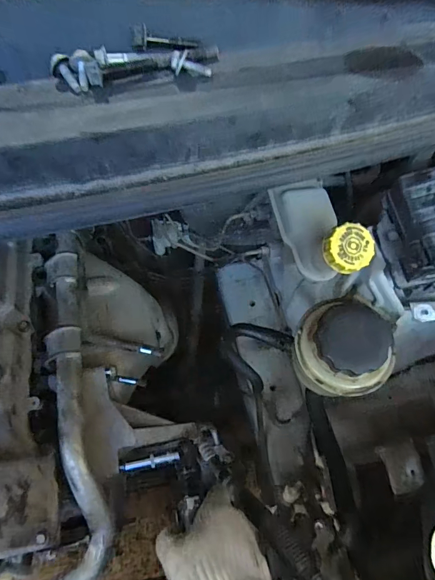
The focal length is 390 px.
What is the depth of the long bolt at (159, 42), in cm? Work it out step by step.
Endpoints: (132, 43), (200, 42)
Actual size ≈ 4.6 cm
Size in pixels = √((200 - 132)² + (43 - 42)²) = 68 px
Distance from the camera = focal length · actual size / size in pixels = 390 · 4.6 / 68 = 26.4 cm
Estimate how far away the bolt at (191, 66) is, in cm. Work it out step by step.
Endpoints: (170, 67), (211, 69)
Actual size ≈ 2.7 cm
Size in pixels = √((211 - 170)² + (69 - 67)²) = 41 px
Distance from the camera = focal length · actual size / size in pixels = 390 · 2.7 / 41 = 25.7 cm
